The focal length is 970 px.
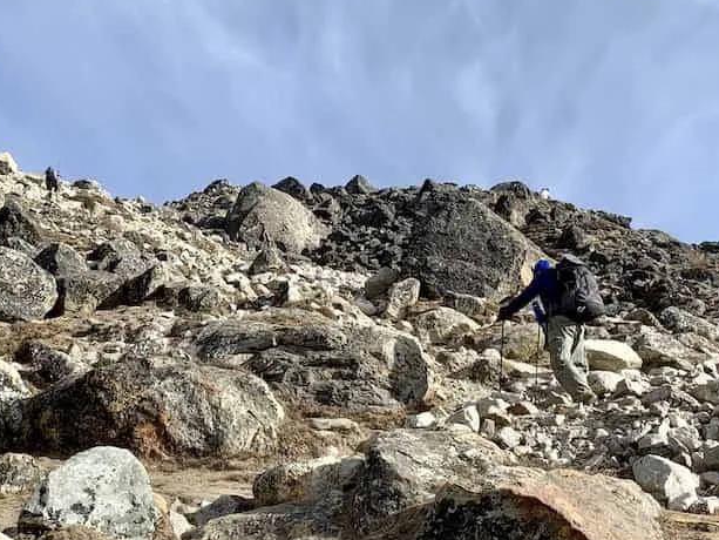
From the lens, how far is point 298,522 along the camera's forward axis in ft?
26.2

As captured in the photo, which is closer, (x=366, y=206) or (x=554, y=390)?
(x=554, y=390)

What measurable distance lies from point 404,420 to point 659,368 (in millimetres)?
4945

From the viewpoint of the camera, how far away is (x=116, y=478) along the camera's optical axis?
24.0 ft

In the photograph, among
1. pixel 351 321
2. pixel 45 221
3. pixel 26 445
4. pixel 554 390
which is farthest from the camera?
pixel 45 221

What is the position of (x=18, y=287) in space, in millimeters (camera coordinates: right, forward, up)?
(-6207, 17339, -312)

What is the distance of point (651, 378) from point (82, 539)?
9889 millimetres

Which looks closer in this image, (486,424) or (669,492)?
(669,492)

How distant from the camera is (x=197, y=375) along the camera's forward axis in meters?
11.4

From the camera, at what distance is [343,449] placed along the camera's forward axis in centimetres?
1132

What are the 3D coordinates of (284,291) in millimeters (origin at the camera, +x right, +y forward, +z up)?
(-1502, 19237, -436)

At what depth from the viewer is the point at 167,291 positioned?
1870 cm

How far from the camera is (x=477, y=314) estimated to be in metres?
21.4

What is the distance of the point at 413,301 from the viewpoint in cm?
2171

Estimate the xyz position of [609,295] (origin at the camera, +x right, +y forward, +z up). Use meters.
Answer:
(7.71, 30.61, -0.80)

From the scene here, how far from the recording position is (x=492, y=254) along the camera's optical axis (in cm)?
2651

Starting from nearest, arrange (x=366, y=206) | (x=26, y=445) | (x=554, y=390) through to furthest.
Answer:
(x=26, y=445) < (x=554, y=390) < (x=366, y=206)

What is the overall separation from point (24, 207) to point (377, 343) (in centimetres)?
1614

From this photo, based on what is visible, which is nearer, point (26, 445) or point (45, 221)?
point (26, 445)

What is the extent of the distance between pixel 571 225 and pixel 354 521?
32.8 meters

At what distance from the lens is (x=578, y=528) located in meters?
5.91

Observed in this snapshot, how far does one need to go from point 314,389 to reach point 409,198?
28.7 metres

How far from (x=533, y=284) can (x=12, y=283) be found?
9624mm
